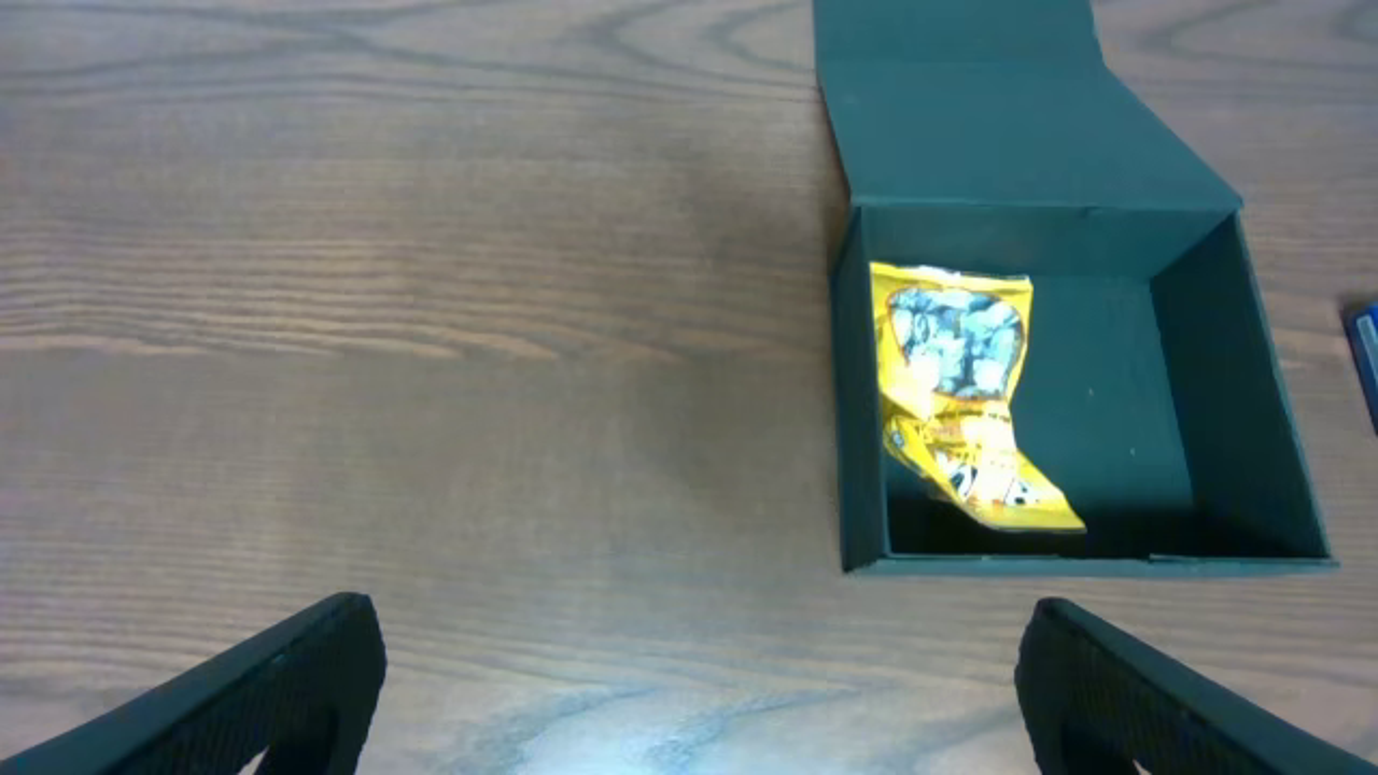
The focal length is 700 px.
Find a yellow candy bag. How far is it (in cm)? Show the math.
Pixel: (950, 315)
Edge pixels: (937, 269), (993, 526)
Span in pixels = sqrt((993 - 937)**2 + (526 - 269)**2) = 263 px
Physical span ~ 14.5 cm
Distance = focal length * physical span / span in pixels = 700 * 14.5 / 263 = 38.6 cm
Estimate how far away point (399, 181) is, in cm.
46.3
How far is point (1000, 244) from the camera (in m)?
0.39
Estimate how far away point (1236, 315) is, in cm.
35.3
